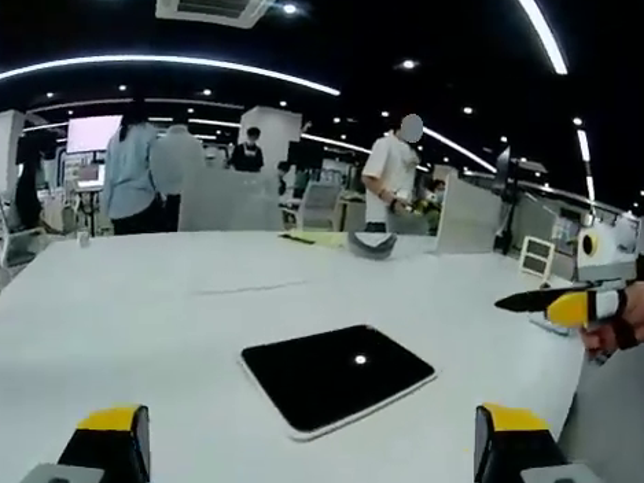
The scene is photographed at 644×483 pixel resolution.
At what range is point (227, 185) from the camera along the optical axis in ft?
3.999

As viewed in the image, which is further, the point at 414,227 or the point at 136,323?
the point at 414,227

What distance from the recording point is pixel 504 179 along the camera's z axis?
1830 mm

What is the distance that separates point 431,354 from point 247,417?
0.298 meters

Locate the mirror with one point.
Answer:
(337, 375)

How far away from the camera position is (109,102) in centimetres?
390.1

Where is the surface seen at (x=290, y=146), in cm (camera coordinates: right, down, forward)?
(-45.5, -144.8, 419.8)

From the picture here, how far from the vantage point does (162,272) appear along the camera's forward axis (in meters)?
0.593

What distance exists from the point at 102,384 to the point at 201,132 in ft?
21.920

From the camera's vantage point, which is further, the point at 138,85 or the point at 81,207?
the point at 138,85

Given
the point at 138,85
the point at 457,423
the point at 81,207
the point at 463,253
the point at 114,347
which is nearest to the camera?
the point at 457,423

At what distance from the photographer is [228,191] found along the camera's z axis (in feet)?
4.014

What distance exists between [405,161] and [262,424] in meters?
1.862

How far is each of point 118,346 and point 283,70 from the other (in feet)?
15.062

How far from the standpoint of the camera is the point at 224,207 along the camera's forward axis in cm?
121.4

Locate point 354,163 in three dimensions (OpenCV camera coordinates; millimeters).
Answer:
(732, -1720, 6229)

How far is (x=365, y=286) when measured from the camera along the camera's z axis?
693mm

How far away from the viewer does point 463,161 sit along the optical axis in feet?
19.499
